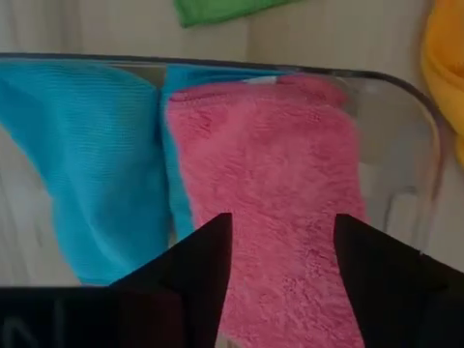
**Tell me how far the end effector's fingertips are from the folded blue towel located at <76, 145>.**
approx. 135 millimeters

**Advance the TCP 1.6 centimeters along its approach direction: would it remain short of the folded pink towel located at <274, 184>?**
yes

